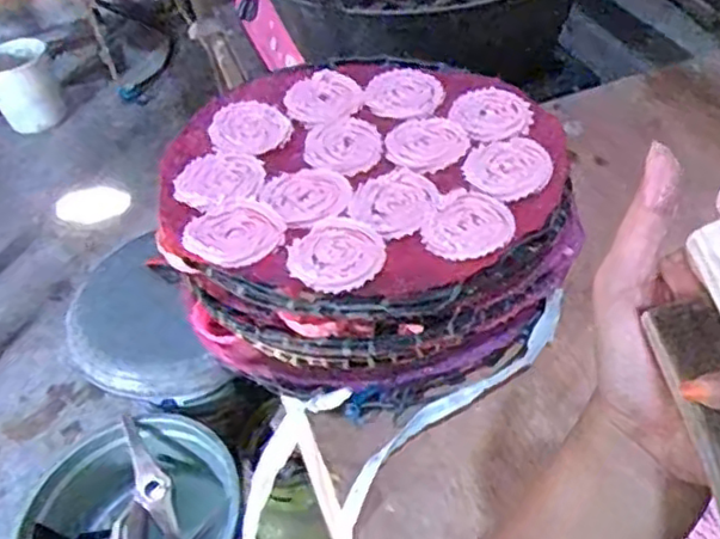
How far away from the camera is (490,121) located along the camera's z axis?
698mm

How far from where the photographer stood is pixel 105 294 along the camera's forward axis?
59.94 inches

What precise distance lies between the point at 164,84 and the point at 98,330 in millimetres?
1531

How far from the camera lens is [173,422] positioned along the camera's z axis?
1.55 metres

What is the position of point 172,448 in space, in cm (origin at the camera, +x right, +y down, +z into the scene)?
(-36.9, 35.5, 155.7)

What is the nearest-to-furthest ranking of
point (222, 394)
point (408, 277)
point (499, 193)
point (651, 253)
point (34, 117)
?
point (651, 253) → point (408, 277) → point (499, 193) → point (222, 394) → point (34, 117)

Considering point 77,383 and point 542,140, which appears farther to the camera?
point 77,383

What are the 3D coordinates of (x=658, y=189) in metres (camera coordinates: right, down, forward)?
(0.120, -0.032, 0.292)

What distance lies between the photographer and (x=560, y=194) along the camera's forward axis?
62.3 cm

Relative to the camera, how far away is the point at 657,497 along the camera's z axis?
288 millimetres

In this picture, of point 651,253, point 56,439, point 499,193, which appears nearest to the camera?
point 651,253

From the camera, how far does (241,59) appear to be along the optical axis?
1591mm

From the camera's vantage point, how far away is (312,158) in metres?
0.67

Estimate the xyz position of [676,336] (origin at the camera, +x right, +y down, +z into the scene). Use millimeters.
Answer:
(119, 25, 275)

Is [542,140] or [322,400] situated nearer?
[322,400]

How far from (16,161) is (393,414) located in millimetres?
2200

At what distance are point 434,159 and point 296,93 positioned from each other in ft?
0.55

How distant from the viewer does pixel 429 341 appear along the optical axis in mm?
582

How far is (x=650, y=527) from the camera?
292 millimetres

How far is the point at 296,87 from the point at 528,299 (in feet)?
1.05

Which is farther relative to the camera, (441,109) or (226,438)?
(226,438)

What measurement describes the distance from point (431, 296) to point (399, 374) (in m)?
0.09

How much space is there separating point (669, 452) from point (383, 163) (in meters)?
0.43
